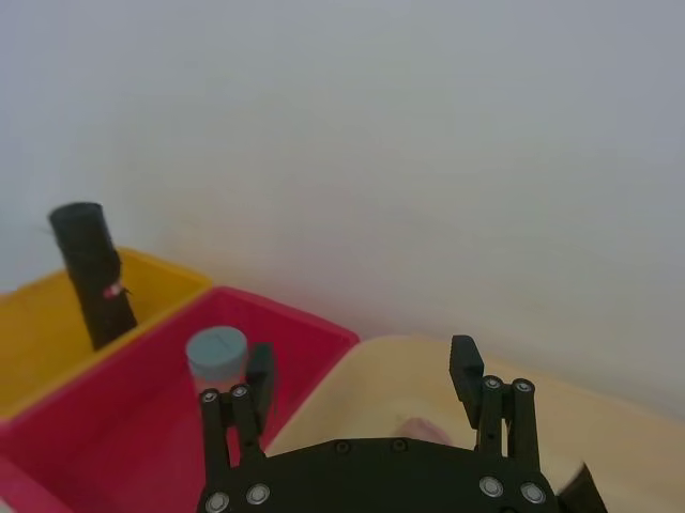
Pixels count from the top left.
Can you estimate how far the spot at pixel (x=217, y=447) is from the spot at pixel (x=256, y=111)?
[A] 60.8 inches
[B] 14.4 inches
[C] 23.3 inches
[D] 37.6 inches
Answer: B
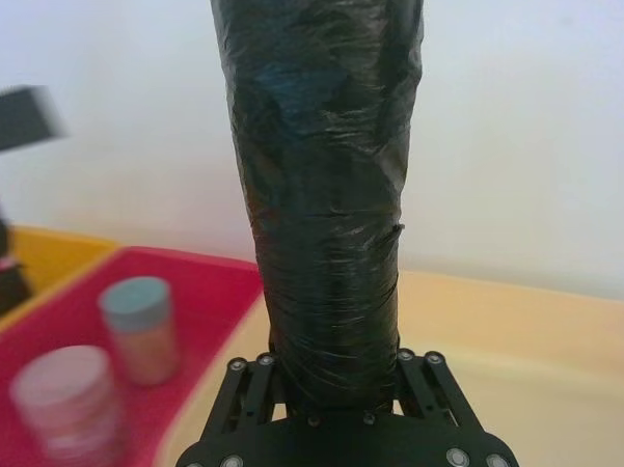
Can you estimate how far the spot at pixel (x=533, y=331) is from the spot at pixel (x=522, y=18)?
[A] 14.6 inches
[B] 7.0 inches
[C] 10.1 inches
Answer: C
